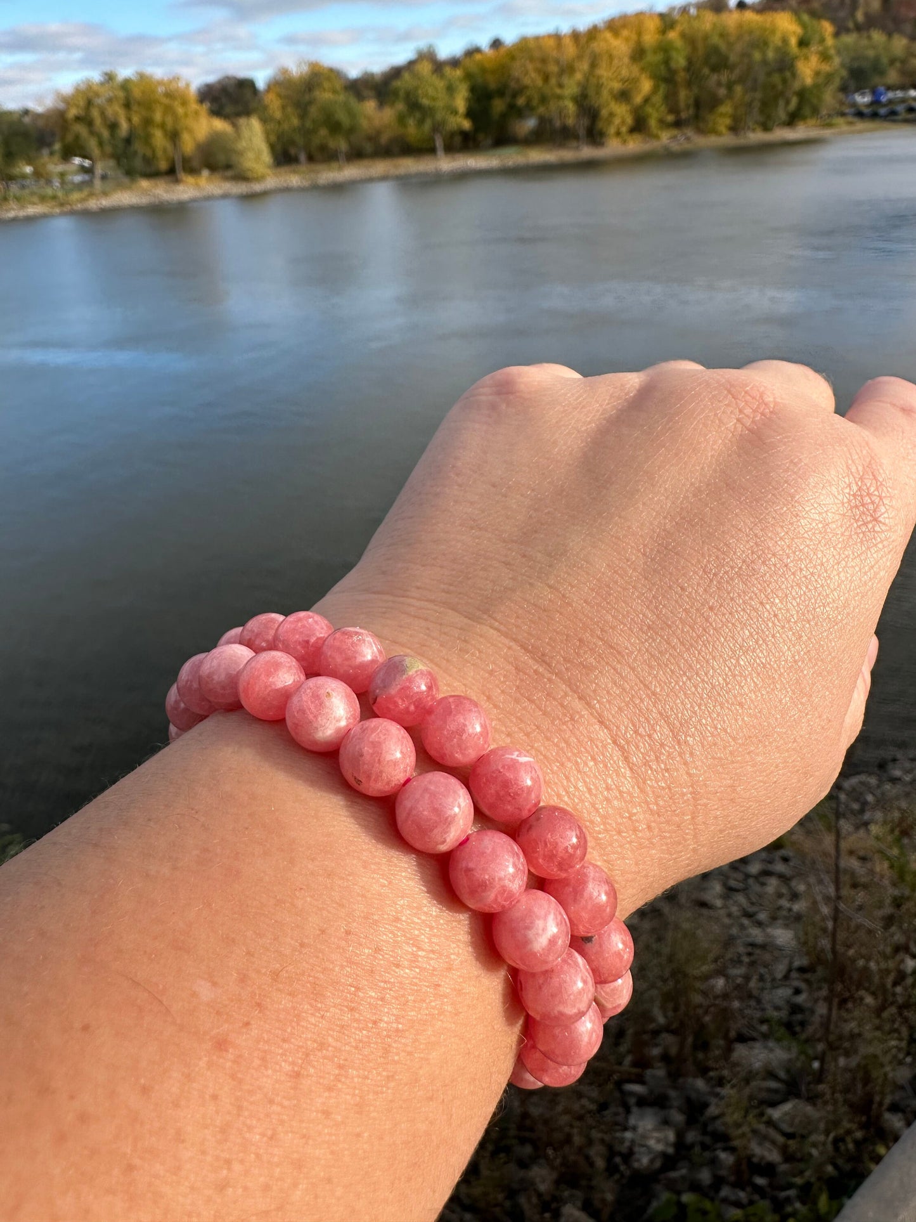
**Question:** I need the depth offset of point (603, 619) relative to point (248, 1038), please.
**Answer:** Around 47 millimetres

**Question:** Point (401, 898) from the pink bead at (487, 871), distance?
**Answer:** Around 11 millimetres

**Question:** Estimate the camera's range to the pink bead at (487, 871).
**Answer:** Around 119 millimetres

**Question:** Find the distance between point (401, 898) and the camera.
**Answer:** Around 117 millimetres

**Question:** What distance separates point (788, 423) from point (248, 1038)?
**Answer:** Around 128 millimetres

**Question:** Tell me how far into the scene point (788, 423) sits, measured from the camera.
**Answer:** Around 168 millimetres

